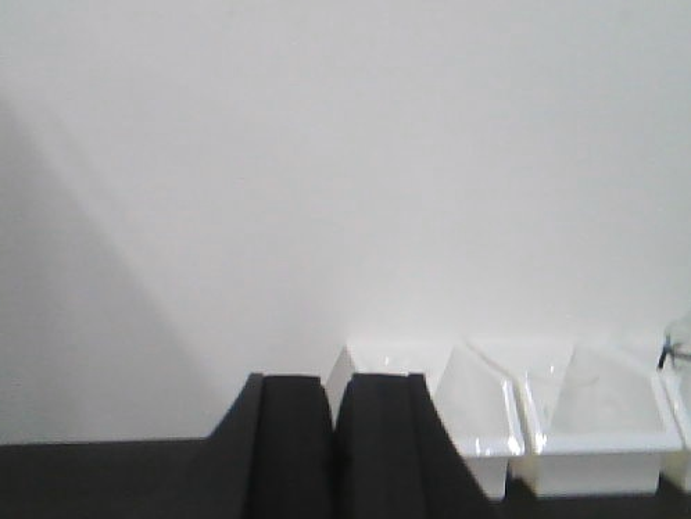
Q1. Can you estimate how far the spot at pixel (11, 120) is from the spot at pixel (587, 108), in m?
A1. 0.714

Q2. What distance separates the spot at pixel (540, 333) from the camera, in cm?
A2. 91.2

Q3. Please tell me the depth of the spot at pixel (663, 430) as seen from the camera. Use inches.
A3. 27.5

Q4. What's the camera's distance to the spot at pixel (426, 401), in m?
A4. 0.106

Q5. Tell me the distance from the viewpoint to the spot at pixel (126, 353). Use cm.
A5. 84.8

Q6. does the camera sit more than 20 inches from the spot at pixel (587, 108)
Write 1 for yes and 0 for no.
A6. 1

